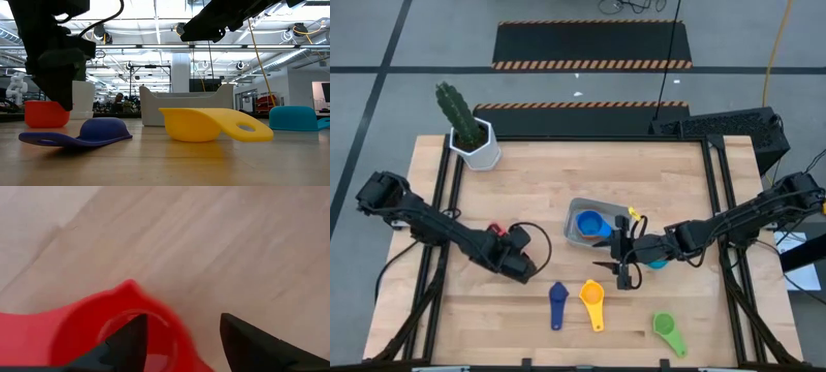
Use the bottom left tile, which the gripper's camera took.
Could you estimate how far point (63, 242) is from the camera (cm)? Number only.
14.7
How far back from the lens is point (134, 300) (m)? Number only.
0.138
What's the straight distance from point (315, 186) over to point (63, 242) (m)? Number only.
0.173
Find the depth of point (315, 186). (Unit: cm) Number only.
13.6
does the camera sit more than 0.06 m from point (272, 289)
yes
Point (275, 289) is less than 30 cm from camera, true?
yes
